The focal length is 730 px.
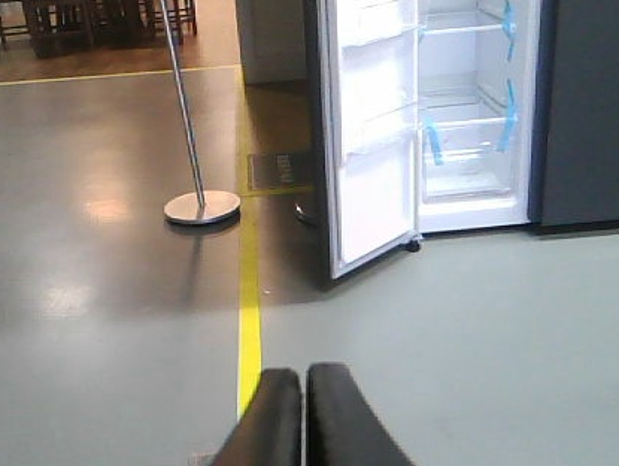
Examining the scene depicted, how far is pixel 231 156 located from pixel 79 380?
159.3 centimetres

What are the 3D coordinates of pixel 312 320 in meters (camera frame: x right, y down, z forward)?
(0.007, 0.223, 1.872)

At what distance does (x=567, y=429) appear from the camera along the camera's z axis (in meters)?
1.45

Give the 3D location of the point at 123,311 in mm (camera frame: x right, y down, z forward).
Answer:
(-503, 212, 1984)

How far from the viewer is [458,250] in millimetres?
2169

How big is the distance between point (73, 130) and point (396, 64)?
2.27m

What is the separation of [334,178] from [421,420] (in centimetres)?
64.1

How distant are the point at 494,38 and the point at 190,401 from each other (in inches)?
57.32

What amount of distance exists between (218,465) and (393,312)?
1.81m

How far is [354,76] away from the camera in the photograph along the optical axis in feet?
5.87

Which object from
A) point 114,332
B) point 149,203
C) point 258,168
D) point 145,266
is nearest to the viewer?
point 114,332

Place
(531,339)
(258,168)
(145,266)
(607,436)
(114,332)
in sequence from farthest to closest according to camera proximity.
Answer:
(258,168) → (145,266) → (114,332) → (531,339) → (607,436)

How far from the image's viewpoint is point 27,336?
6.251 feet

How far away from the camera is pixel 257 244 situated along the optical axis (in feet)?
7.55

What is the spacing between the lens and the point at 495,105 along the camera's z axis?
7.685 ft

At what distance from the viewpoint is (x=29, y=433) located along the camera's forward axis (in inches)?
60.95

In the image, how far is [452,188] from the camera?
7.398 feet

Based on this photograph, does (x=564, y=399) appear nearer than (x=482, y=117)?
Yes

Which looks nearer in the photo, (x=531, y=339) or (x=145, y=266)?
(x=531, y=339)

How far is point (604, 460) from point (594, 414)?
0.429 ft

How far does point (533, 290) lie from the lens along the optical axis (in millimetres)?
1927

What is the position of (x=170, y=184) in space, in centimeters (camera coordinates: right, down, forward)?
(-54.3, -18.9, 287.4)

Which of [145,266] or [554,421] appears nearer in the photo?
[554,421]
